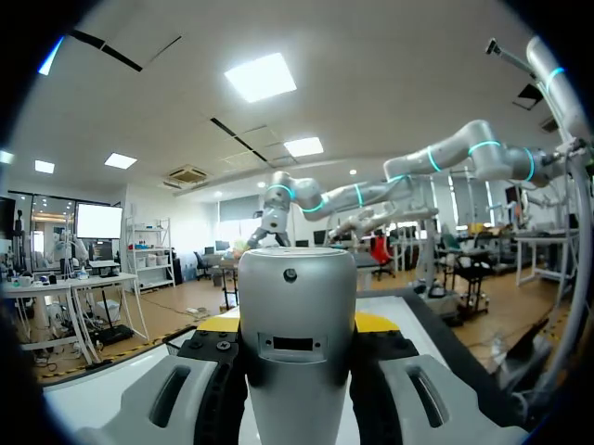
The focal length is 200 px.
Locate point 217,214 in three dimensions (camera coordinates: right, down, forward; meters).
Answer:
(-2.623, -0.457, 5.771)

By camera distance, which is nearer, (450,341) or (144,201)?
(450,341)

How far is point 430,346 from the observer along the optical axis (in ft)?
0.919

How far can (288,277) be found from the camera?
70 mm

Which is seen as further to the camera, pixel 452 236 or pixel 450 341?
pixel 452 236

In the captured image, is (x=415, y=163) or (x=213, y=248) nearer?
(x=415, y=163)

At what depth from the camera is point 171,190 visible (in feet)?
14.822

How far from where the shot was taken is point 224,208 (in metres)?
5.367

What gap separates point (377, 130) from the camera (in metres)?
2.747

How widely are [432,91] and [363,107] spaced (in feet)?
3.306

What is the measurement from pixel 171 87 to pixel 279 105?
135.8 centimetres

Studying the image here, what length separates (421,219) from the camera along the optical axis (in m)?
1.809

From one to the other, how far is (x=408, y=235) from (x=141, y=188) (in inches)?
272.68

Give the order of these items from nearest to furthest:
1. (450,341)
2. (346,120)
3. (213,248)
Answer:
(450,341) → (346,120) → (213,248)

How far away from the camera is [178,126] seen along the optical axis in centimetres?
206.1

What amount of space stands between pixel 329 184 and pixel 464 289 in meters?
4.036

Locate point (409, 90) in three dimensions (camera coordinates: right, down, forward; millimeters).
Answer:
(1320, -1693, 1672)

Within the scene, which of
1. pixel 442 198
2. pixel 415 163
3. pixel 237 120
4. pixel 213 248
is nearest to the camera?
pixel 415 163

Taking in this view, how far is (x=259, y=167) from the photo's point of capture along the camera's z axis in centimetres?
412.3

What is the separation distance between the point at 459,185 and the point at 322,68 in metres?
4.375

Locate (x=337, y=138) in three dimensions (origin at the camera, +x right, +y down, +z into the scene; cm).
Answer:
(61.7, -155.3, 307.8)

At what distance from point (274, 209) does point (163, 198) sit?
516.8 cm

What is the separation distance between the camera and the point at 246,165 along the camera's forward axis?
3906 mm
